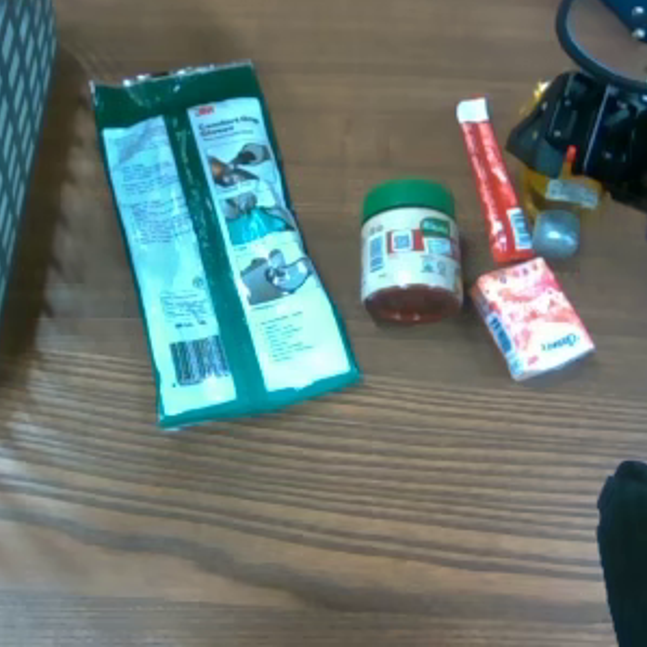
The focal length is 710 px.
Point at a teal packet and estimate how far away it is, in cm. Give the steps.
Position in the image: (241, 319)
Edge pixels: (130, 258), (296, 223)
Span in pixels = √((296 - 130)² + (258 - 223)²) = 170 px
Physical span ≈ 12.3 cm
Depth = focal length × physical span / span in pixels = 710 × 12.3 / 170 = 51.4 cm
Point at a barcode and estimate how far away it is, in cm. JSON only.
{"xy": [197, 355], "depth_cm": 47.4}
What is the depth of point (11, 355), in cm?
48.9
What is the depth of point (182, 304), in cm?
49.3
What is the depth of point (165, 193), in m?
0.532
